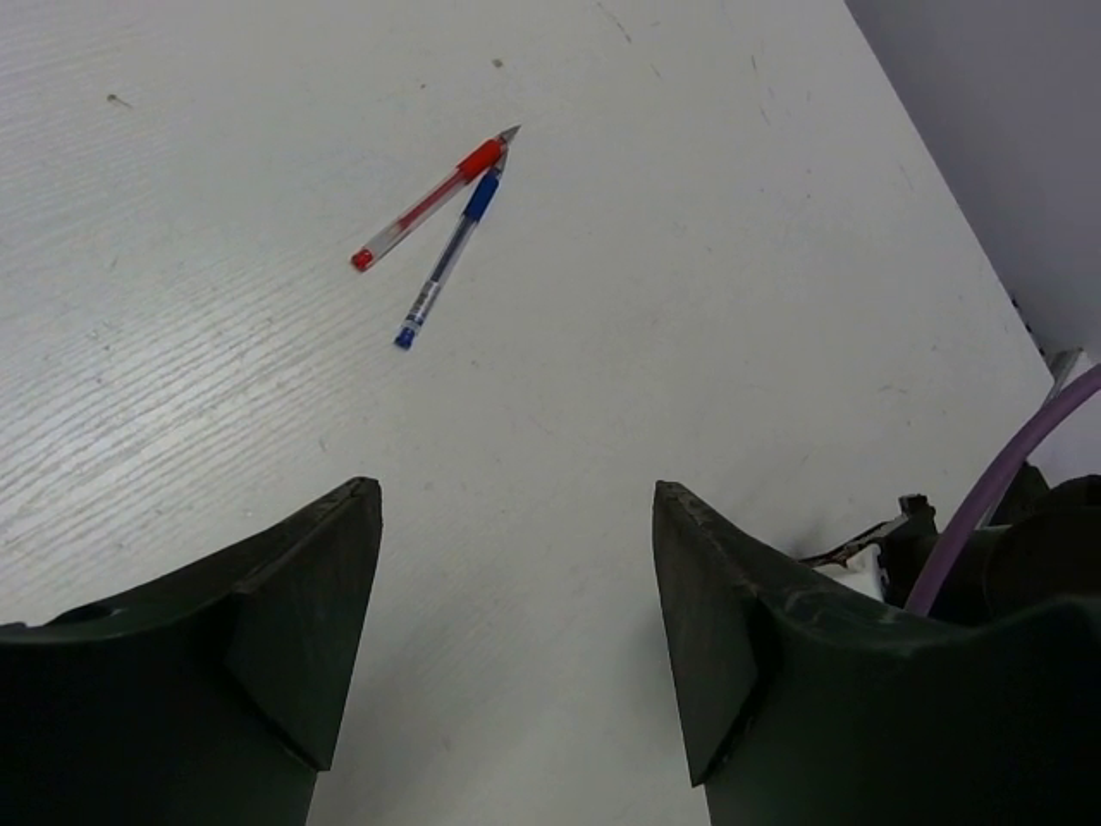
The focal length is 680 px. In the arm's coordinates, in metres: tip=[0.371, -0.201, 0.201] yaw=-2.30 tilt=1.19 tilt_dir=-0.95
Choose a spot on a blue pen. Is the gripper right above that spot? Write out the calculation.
Blue pen: pixel (487, 188)
Spot straight below the gripper: (332, 542)
Offset right in the image ≈ 0.067 m
Offset up in the image ≈ 0.197 m
Image right, in the arm's axes = (cos(yaw), sin(yaw)) = (cos(-2.30), sin(-2.30)) = (-0.666, -0.746)
Image up, in the arm's axes = (-sin(yaw), cos(yaw)) = (0.746, -0.666)
Move = offset right * image right + offset up * image up = 0.067 * (-0.666, -0.746) + 0.197 * (0.746, -0.666) = (0.102, -0.181) m
Goal = tip + move = (0.371, -0.201) + (0.102, -0.181) = (0.473, -0.382) m
Distance to move = sqrt(0.102^2 + (-0.181)^2) = 0.208 m
Lined up (within 0.02 m)? 0.208 >= 0.02, so no
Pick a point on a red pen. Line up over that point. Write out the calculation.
Red pen: pixel (494, 147)
Spot straight below the gripper: (332, 542)
Offset right in the image ≈ 0.069 m
Offset up in the image ≈ 0.221 m
Image right, in the arm's axes = (cos(yaw), sin(yaw)) = (cos(-2.30), sin(-2.30)) = (-0.666, -0.746)
Image up, in the arm's axes = (-sin(yaw), cos(yaw)) = (0.746, -0.666)
Move = offset right * image right + offset up * image up = 0.069 * (-0.666, -0.746) + 0.221 * (0.746, -0.666) = (0.119, -0.199) m
Goal = tip + move = (0.371, -0.201) + (0.119, -0.199) = (0.490, -0.400) m
Distance to move = sqrt(0.119^2 + (-0.199)^2) = 0.232 m
Lined up to begin with (within 0.02 m)? 0.232 >= 0.02, so no
